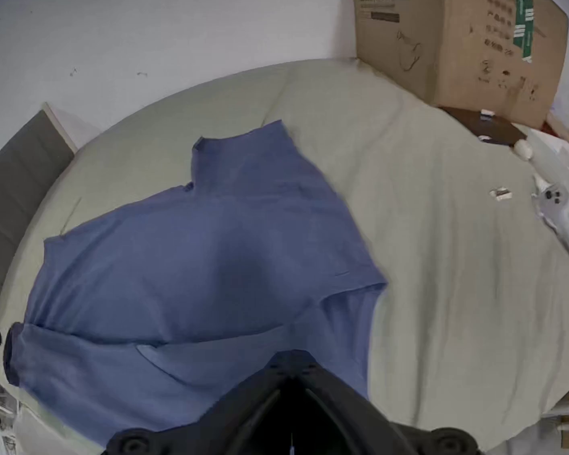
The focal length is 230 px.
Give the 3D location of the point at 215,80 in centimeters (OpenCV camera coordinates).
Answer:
(-29.2, -64.0, 83.4)

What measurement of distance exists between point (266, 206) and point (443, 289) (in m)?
0.217

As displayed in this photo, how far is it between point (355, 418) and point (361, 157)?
0.328m

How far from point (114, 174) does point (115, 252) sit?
0.987 feet

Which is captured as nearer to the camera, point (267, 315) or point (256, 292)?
point (267, 315)

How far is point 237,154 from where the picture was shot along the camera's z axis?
1.154ft

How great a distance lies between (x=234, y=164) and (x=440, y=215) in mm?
292

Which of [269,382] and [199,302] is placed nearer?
[269,382]

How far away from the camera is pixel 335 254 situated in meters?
0.224

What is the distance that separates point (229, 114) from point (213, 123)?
0.152ft

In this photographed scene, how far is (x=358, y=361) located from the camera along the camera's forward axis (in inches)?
6.12

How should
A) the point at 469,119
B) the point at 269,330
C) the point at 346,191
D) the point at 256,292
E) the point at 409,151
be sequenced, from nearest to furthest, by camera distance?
the point at 269,330 → the point at 256,292 → the point at 346,191 → the point at 409,151 → the point at 469,119

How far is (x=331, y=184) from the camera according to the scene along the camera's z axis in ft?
0.953

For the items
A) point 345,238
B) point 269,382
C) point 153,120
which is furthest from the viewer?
point 153,120

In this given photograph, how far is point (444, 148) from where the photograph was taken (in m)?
0.320

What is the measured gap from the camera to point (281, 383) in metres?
0.070

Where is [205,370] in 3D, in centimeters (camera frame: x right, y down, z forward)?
(-6.7, 11.6, 15.6)

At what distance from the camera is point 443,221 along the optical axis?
22.8 centimetres

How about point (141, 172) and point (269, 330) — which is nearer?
point (269, 330)

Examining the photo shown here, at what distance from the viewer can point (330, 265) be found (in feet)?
0.710

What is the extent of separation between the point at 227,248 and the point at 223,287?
48 millimetres

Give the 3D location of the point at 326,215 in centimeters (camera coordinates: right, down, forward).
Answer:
(4.7, -1.4, 25.4)

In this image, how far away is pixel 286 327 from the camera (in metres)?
0.176
